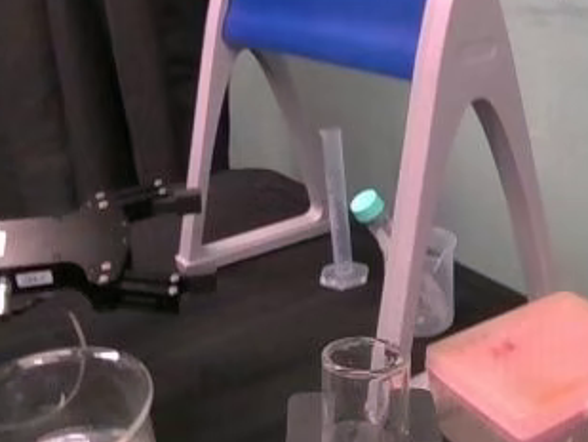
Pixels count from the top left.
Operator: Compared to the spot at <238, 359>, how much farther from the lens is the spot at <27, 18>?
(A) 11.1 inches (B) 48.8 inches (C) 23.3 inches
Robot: C
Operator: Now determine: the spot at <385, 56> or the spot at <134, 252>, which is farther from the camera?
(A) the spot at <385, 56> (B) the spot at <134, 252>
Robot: B
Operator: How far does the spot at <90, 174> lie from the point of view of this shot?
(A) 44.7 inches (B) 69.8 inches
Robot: A
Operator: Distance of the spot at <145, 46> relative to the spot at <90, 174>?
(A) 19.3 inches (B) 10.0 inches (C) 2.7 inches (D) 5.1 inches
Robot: B
